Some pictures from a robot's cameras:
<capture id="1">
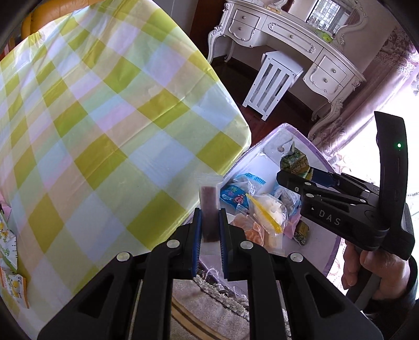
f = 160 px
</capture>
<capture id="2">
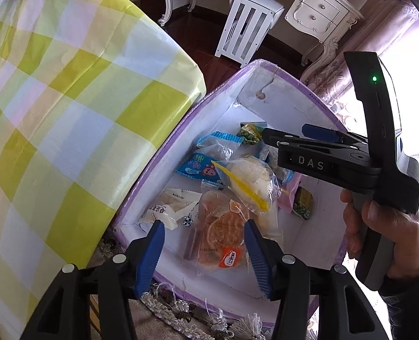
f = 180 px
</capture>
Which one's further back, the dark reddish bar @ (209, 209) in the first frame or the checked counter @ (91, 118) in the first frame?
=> The checked counter lies farther out.
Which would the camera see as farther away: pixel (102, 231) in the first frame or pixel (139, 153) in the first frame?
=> The farther one is pixel (139, 153) in the first frame.
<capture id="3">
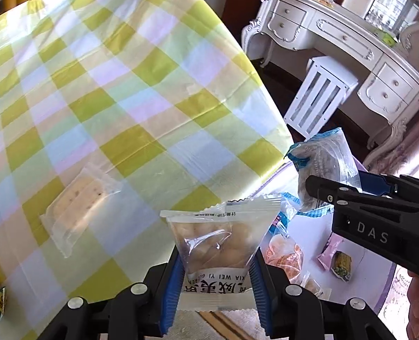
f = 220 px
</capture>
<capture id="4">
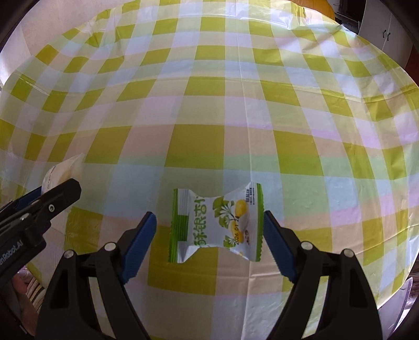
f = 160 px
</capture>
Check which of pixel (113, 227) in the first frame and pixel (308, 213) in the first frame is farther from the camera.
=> Pixel (113, 227) in the first frame is deeper.
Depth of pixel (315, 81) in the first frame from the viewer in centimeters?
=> I'd say 81.8 centimetres.
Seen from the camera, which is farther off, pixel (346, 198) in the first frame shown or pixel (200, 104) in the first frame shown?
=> That would be pixel (200, 104) in the first frame shown.
